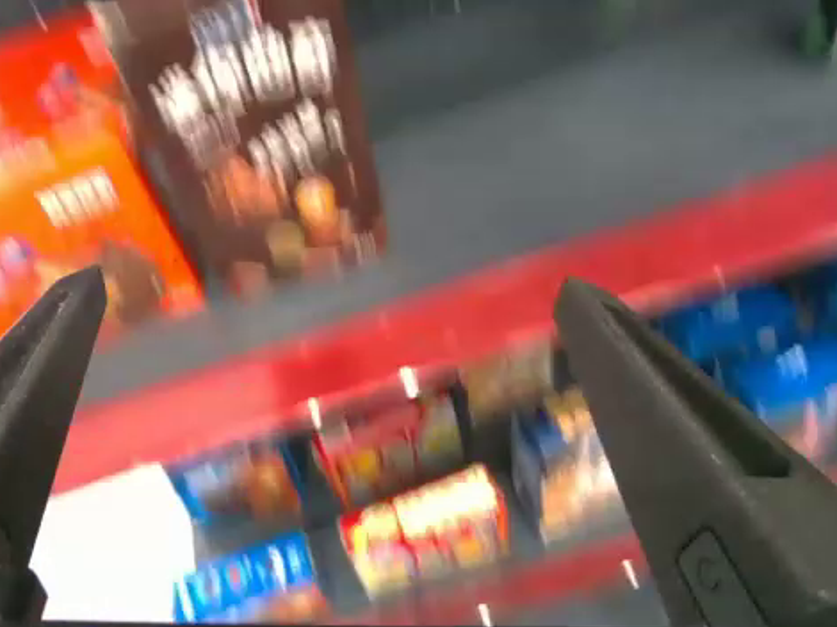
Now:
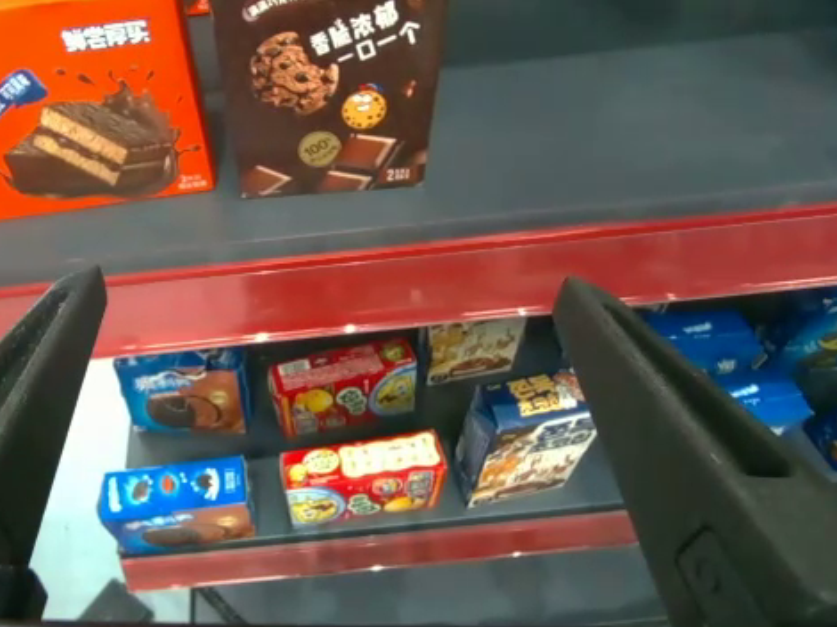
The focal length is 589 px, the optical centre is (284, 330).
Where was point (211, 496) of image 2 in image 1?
[278, 577]
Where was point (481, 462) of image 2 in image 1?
[539, 487]
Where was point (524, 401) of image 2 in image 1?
[563, 418]
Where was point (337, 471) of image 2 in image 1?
[397, 526]
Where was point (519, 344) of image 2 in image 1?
[550, 364]
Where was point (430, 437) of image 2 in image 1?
[480, 472]
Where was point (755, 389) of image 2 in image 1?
[800, 350]
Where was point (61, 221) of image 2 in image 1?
hidden
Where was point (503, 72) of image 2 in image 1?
[446, 122]
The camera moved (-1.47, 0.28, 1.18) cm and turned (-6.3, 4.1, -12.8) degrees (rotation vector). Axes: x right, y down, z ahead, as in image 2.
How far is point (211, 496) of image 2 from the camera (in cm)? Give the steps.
In image 1: (278, 577)
Lens distortion: small
Without the rotation = (278, 577) rotated by (6.3, -4.1, 12.8) degrees = (191, 494)
Disparity in x = 191 - 211 = -20 px
Pixels from centre = 191 - 284 = -93 px
Depth = (focal length * move right - pixels from centre * move ahead) / disparity = (589 * (-1.47) - (-93) * 1.18) / (-20) = (-865.83 - (-109.74)) / (-20) = -756.09 / (-20) = 37.8 cm
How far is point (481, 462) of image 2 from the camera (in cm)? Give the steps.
In image 1: (539, 487)
Lens distortion: small
Without the rotation = (539, 487) rotated by (6.3, -4.1, 12.8) degrees = (453, 462)
Disparity in x = 453 - 481 = -28 px
Pixels from centre = 453 - 284 = 169 px
Depth = (focal length * move right - pixels from centre * move ahead) / disparity = (589 * (-1.47) - 169 * 1.18) / (-28) = (-865.83 - 199.42) / (-28) = -1065.25 / (-28) = 38.0 cm
